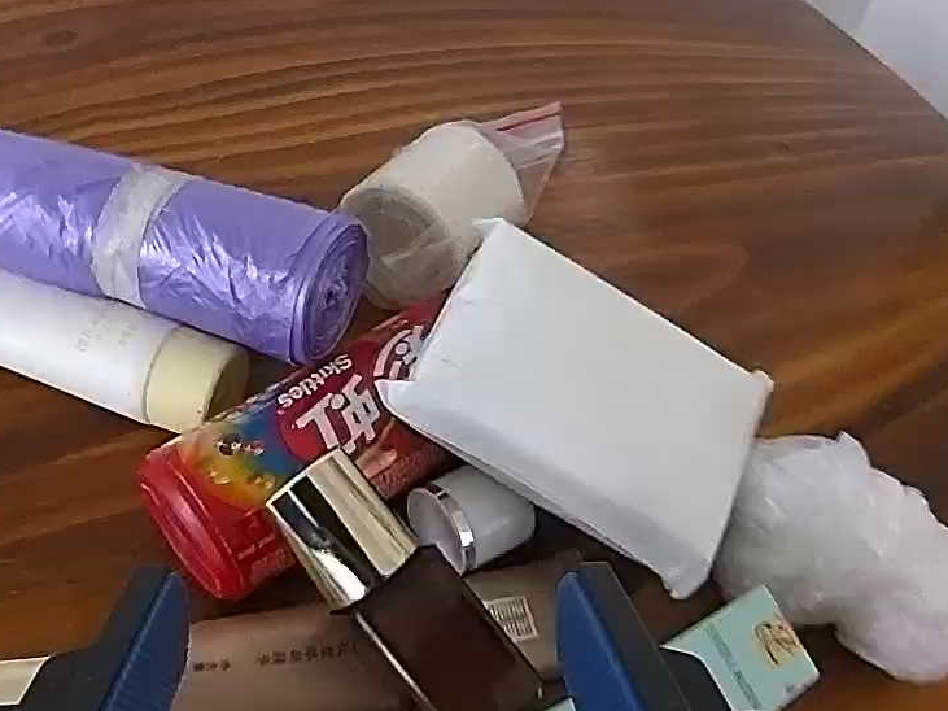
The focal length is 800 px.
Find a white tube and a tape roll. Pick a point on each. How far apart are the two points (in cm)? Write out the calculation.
White tube: pixel (69, 335), depth ≈ 16.9 cm
Tape roll: pixel (426, 218), depth ≈ 18.6 cm
Gap in the image plane ≈ 8.5 cm
Depth gap = 18.6 - 16.9 = 1.7 cm
Total distance = √(gap in the image plane² + depth gap²) = √(8.5² + 1.7²) = 8.7 cm
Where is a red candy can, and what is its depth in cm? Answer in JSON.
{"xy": [250, 497], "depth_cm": 14.6}
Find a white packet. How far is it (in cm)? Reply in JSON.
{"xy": [575, 406], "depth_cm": 14.8}
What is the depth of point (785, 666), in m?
0.135
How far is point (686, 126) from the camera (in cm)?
30.0
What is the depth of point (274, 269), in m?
0.150
